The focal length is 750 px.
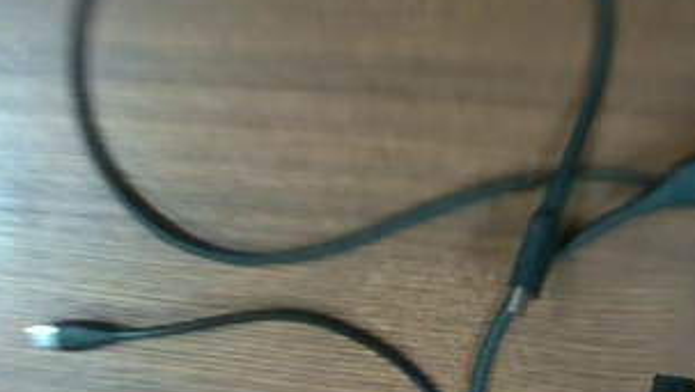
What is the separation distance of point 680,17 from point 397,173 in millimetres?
97

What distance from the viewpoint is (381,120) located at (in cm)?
23.4

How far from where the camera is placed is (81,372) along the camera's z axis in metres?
0.24

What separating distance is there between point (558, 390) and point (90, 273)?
0.489 ft

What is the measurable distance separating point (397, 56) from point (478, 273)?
0.235 ft

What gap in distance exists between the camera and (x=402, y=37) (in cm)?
23.5

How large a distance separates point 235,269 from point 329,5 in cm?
9.0

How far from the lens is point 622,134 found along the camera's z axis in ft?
0.75

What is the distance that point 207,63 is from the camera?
240mm

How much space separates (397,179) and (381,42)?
4.4 centimetres

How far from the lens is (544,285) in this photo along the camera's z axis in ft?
0.74

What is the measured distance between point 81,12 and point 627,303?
0.20m

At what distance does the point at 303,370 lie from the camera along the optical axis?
0.23 m

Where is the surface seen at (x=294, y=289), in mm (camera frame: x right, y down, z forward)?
(-17, 29, 234)

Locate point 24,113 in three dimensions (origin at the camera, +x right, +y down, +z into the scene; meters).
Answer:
(-0.110, -0.028, 0.245)

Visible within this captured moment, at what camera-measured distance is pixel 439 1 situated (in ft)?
0.77

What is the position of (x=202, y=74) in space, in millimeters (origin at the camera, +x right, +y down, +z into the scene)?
(-48, -40, 240)

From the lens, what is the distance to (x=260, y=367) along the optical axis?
9.22 inches
